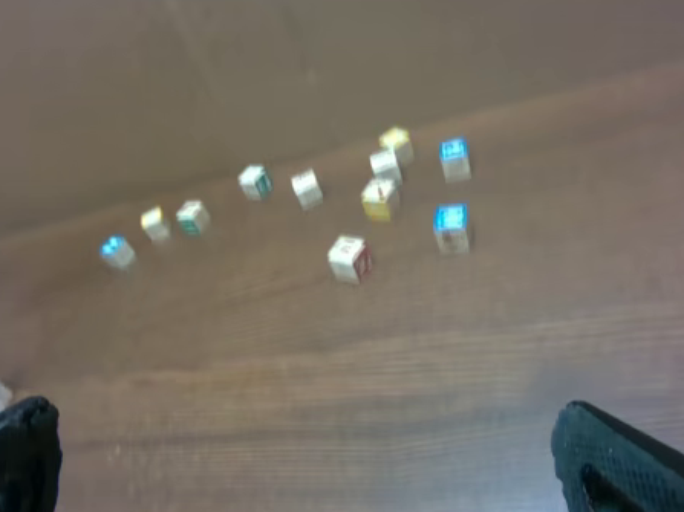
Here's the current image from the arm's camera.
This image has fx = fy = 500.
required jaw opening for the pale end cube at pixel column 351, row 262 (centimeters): 4.2
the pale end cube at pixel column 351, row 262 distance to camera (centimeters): 48.6
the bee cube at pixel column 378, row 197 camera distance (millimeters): 548
